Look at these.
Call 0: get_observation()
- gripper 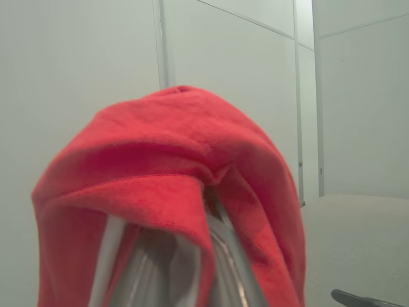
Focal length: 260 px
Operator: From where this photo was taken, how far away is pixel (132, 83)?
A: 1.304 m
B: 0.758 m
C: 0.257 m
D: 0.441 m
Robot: B: 0.758 m
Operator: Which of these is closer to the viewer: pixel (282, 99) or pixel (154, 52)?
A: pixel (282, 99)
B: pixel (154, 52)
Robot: B: pixel (154, 52)
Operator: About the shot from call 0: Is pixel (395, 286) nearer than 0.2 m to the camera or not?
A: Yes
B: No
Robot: B: No
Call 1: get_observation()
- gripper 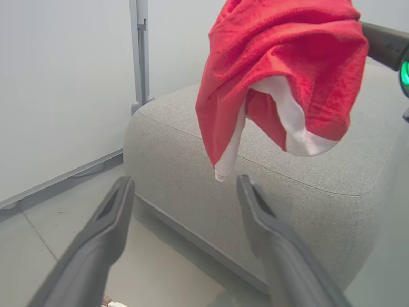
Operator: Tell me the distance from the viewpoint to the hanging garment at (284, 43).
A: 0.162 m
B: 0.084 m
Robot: A: 0.162 m
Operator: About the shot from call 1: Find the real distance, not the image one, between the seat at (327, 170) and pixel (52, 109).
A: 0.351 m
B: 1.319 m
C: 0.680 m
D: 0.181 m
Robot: C: 0.680 m
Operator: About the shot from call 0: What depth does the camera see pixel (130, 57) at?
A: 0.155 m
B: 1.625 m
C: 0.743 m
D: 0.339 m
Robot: C: 0.743 m
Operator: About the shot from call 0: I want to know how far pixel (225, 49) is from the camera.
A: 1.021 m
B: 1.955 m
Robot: A: 1.021 m
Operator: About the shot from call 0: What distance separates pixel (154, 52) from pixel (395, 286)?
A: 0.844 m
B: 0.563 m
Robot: A: 0.844 m
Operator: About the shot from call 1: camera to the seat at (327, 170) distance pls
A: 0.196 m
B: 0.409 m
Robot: B: 0.409 m
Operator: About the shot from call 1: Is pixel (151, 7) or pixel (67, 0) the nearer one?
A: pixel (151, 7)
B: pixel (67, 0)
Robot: B: pixel (67, 0)
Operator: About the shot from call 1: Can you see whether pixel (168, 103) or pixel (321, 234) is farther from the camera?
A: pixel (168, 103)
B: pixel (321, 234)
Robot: A: pixel (168, 103)
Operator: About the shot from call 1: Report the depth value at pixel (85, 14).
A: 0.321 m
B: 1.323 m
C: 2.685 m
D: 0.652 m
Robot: D: 0.652 m
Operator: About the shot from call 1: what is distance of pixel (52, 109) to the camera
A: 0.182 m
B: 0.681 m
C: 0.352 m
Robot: B: 0.681 m
